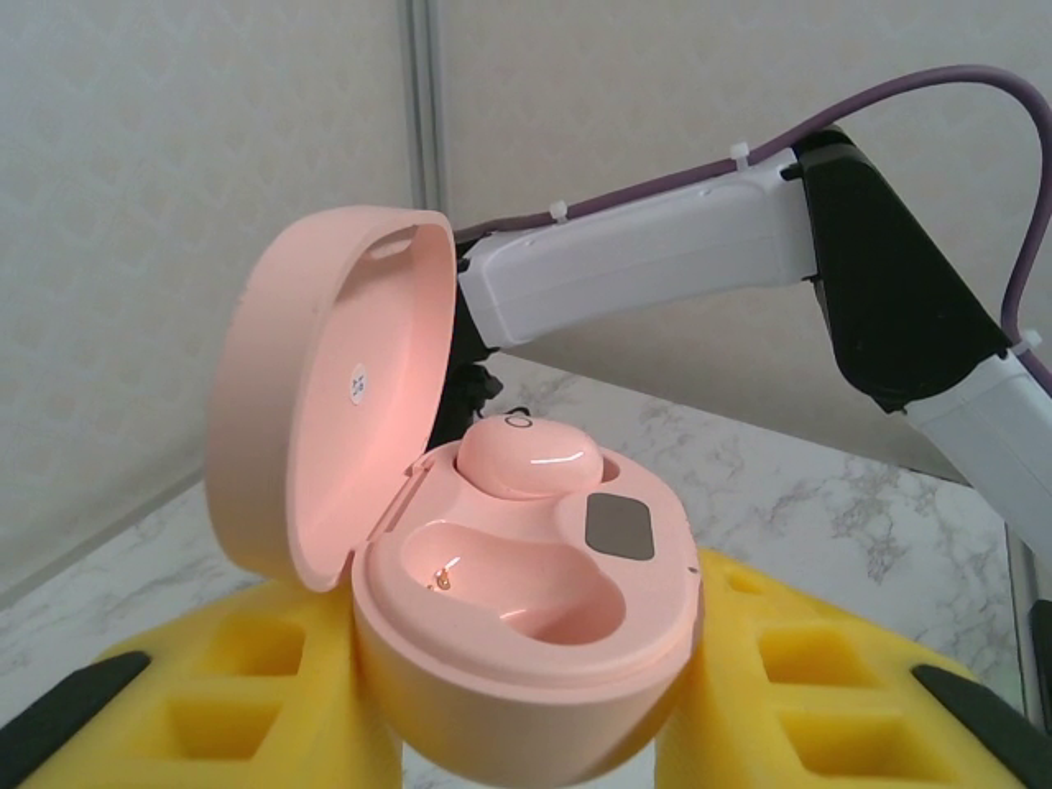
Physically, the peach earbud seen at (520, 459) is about 0.021 m in length.
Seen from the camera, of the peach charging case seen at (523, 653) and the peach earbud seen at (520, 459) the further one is the peach earbud.
